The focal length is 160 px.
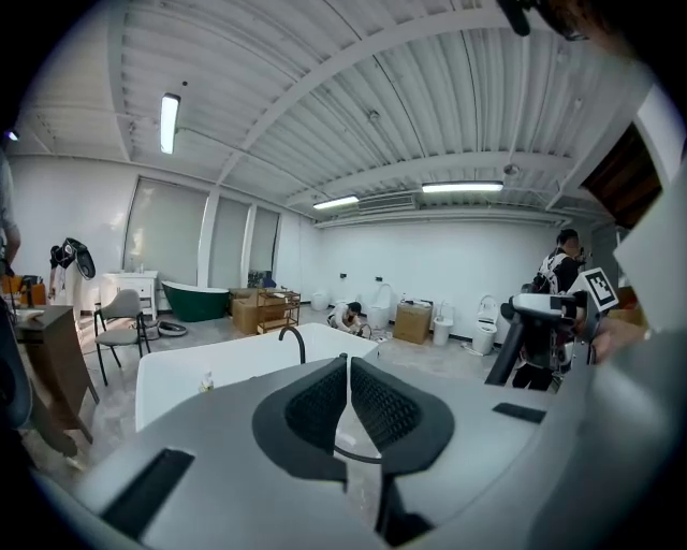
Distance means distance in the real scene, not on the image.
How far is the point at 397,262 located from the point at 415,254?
0.50 metres

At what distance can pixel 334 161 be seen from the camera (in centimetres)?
242.6

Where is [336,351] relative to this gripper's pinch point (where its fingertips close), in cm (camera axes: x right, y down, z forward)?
(-10.6, 67.7, 135.1)

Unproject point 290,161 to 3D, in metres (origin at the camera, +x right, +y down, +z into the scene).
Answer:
(-0.998, -2.012, 2.451)

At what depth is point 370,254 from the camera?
4.38 metres

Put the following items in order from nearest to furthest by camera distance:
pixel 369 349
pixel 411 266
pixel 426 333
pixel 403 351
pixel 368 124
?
pixel 369 349, pixel 368 124, pixel 403 351, pixel 426 333, pixel 411 266

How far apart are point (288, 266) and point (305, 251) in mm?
773

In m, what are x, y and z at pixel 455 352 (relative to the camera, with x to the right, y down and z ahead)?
(1.951, 1.396, 2.435)

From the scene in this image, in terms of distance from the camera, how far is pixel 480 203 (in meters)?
2.84

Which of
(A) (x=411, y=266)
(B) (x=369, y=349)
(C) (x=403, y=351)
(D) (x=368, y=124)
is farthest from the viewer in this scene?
(A) (x=411, y=266)

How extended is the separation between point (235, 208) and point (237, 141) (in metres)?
1.97

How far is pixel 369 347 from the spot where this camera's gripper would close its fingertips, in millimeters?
1337

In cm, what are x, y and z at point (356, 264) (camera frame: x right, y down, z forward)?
(29.0, -29.7, 462.0)

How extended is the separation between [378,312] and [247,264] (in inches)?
132.31

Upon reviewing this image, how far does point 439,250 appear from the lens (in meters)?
3.40

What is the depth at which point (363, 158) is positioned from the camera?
7.487 feet

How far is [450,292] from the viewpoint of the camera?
322.3cm

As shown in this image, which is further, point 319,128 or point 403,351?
point 403,351

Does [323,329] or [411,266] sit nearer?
[323,329]

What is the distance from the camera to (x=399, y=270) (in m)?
3.93

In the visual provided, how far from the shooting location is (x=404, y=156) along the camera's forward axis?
208.1 cm

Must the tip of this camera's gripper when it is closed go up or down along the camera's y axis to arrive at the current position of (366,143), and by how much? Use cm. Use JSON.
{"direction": "up", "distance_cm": 191.3}

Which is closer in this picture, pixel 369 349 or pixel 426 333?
pixel 369 349

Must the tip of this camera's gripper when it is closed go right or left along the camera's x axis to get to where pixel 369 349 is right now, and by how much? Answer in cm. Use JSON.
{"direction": "right", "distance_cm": 18.4}

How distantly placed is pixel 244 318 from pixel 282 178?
2860 millimetres

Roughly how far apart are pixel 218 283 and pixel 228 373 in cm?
324.9

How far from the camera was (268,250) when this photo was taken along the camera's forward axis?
4.27 metres
